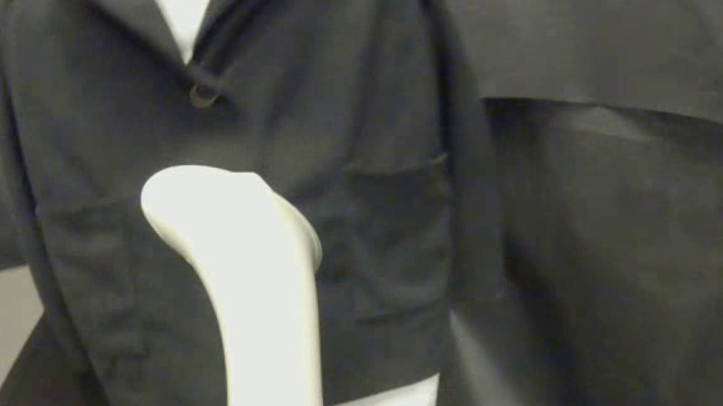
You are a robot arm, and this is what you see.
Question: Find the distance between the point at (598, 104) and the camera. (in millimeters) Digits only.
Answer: 478

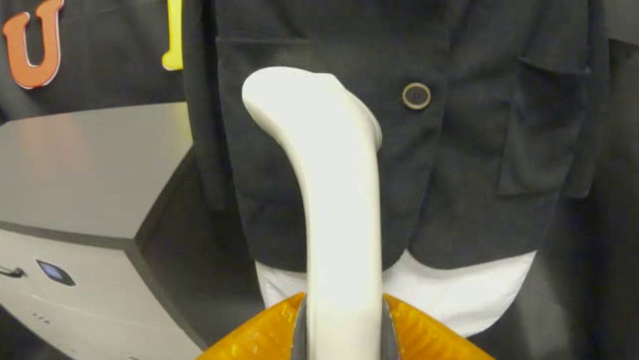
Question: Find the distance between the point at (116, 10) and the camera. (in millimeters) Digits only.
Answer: 544

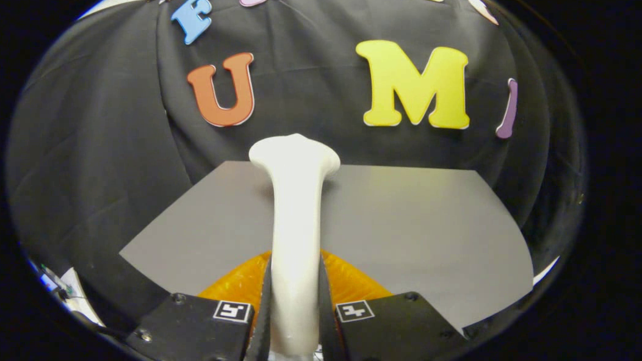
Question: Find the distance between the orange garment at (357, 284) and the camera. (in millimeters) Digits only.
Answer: 96

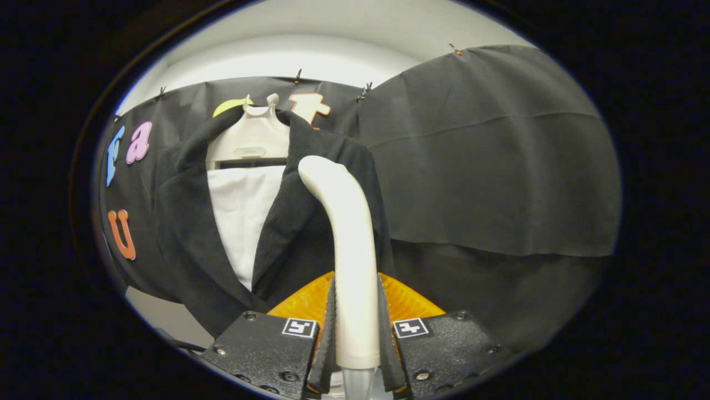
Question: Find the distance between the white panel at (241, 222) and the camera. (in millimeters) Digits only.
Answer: 196

